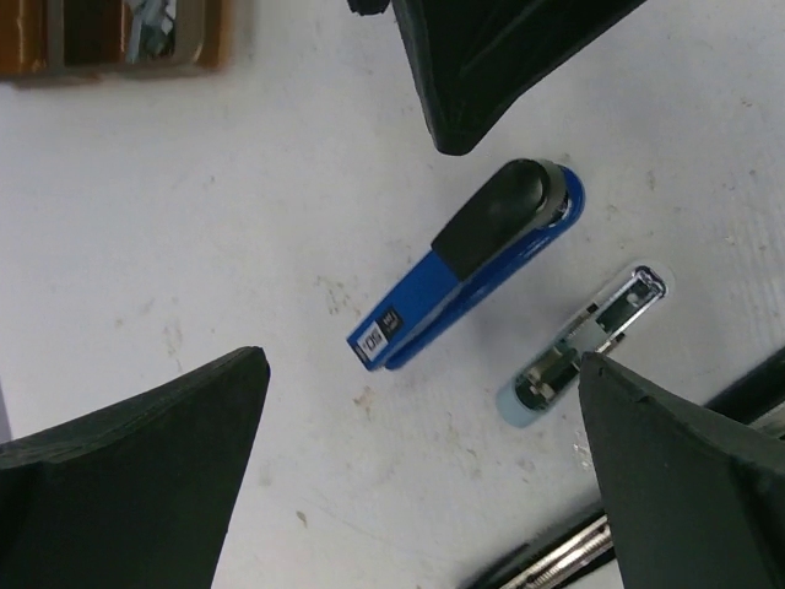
Query: Estimate the physical length of the blue stapler from the picture.
(A) 14.7 cm (B) 24.9 cm (C) 42.2 cm
Result: A
Query: Please tell me the depth of the blue stapler as seen from the camera.
(A) 41.4 cm (B) 74.1 cm (C) 23.1 cm (D) 12.9 cm
Result: C
